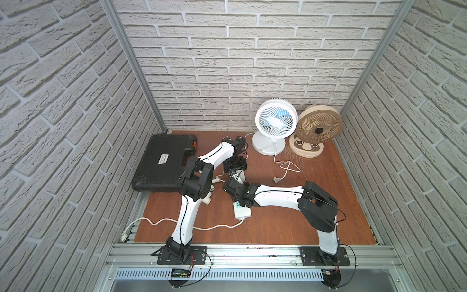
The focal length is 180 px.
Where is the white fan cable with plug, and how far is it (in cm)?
(288, 166), 92.6 cm
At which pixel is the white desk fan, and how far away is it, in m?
(275, 119), 0.905 m
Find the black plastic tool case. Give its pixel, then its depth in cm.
(166, 159), 98.2 cm
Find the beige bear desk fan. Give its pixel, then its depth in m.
(317, 125), 0.919 m
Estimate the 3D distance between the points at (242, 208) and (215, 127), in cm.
61.6
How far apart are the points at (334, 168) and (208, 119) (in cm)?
84.9
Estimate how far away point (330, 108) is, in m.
0.91
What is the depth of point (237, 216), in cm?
83.3
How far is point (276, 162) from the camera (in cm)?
106.4
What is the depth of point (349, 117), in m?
1.09
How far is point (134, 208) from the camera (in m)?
0.93
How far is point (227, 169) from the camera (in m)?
0.91
